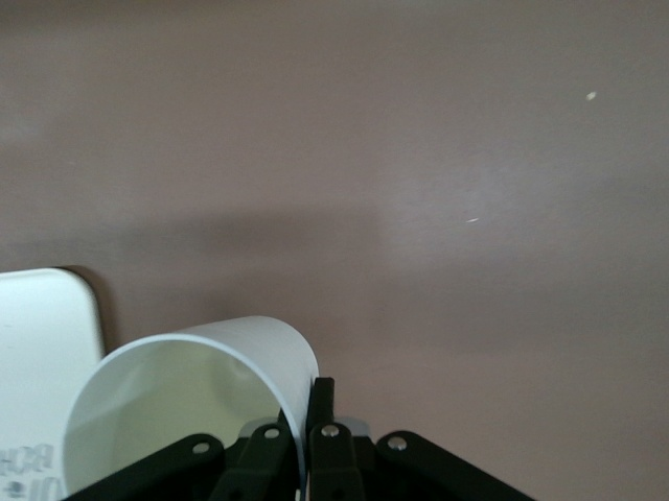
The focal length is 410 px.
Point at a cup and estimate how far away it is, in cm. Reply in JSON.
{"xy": [212, 378], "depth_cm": 19.6}
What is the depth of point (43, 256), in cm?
32.5
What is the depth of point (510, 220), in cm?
31.3
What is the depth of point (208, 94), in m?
0.312
